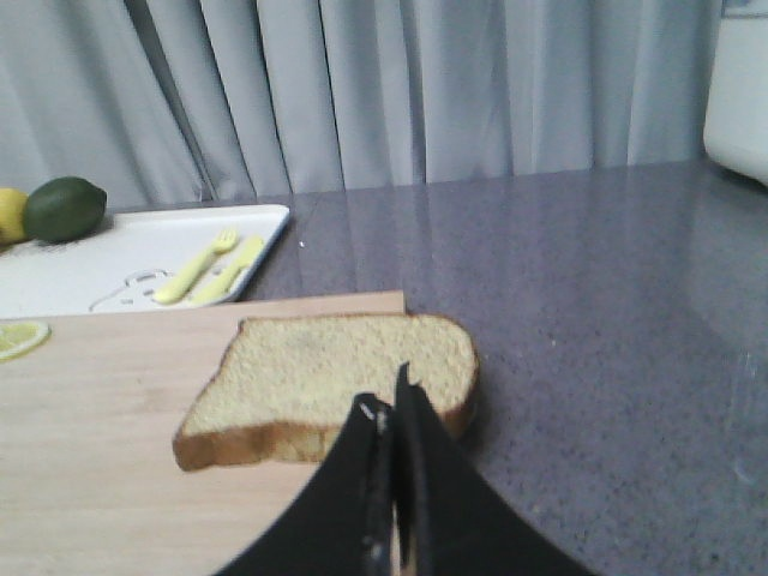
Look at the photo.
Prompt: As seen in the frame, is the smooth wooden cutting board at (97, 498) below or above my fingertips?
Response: below

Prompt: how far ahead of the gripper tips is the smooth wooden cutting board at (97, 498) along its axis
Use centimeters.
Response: 11.2

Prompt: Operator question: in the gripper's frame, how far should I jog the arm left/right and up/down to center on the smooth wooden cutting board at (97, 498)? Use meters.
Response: left by 0.128 and down by 0.113

